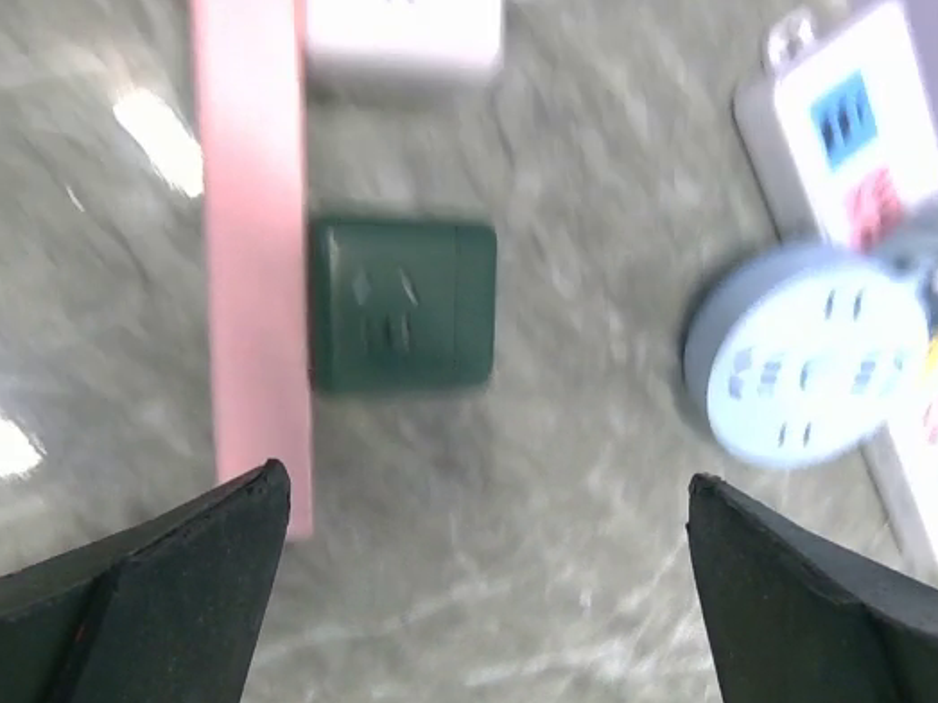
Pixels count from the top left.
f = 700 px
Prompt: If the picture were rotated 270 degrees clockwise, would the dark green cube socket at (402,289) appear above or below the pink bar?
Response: above

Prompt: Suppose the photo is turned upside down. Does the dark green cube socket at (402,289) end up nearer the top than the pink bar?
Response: yes

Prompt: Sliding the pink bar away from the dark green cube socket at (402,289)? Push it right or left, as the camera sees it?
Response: left

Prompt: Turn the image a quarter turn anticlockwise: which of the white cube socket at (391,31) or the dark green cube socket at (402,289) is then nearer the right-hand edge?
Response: the dark green cube socket

